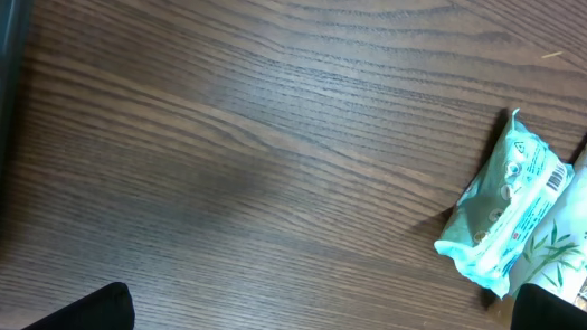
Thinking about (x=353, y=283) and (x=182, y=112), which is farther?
(x=353, y=283)

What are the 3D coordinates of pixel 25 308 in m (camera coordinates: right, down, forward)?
(-0.174, 0.093, 0.243)

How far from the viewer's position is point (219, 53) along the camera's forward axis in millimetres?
231

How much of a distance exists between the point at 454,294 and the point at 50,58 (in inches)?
13.21

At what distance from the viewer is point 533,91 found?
273 mm

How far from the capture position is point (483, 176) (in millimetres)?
272

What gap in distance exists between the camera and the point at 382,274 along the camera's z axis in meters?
0.282

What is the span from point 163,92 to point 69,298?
0.151 meters

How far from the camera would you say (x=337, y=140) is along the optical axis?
0.254m

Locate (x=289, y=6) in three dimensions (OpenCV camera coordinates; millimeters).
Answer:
(-3, -100, 232)

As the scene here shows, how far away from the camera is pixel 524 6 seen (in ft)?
0.847

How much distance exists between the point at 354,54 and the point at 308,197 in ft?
0.339

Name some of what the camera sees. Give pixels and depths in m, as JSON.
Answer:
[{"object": "teal packet", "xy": [511, 214], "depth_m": 0.251}]

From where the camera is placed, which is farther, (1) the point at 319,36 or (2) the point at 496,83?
(2) the point at 496,83

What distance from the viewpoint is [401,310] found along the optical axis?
293 mm

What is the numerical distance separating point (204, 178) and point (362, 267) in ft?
0.452

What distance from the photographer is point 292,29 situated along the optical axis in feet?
0.771

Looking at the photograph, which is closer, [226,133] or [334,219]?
[226,133]
